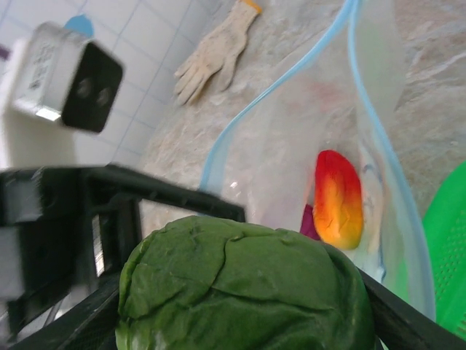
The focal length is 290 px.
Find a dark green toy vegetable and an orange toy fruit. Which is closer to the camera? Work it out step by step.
Dark green toy vegetable: at (207, 282), depth ≈ 6.9 cm
Orange toy fruit: at (338, 222), depth ≈ 27.6 cm
Compare the depths: 6.9 < 27.6
Closer: dark green toy vegetable
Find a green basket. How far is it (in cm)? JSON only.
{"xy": [445, 215], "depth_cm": 21.2}
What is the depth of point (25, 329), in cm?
10.9
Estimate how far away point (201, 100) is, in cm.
55.7
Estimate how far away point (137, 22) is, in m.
0.58
